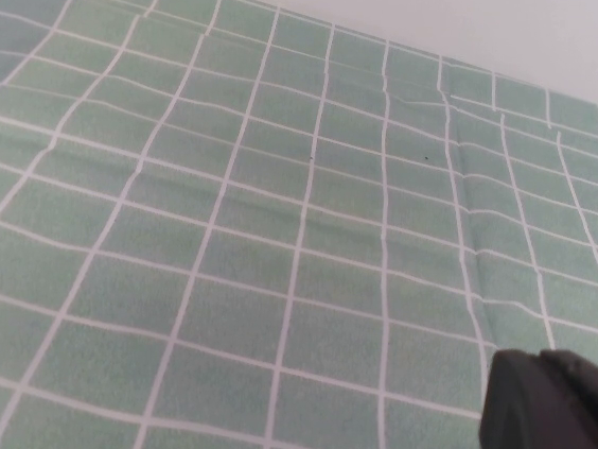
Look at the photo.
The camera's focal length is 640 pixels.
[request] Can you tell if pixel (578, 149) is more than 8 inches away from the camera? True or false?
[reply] True
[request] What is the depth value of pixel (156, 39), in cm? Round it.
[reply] Around 43 centimeters
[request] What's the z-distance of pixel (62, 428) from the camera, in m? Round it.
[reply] Around 0.23 meters
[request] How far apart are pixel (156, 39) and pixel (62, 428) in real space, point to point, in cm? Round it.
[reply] Around 28 centimeters
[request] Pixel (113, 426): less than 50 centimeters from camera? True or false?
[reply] True
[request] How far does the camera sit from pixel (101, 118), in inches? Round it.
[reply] Around 14 inches
